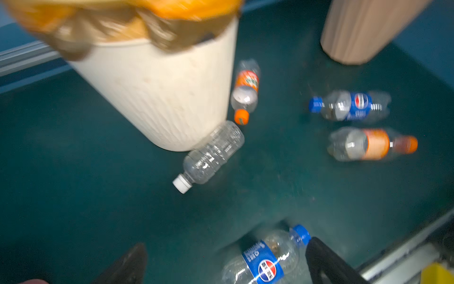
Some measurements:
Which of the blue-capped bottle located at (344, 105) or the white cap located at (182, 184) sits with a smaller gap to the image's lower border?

the white cap

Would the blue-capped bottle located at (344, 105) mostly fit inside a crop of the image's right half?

yes

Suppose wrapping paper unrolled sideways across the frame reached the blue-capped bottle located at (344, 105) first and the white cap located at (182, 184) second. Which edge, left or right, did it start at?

right

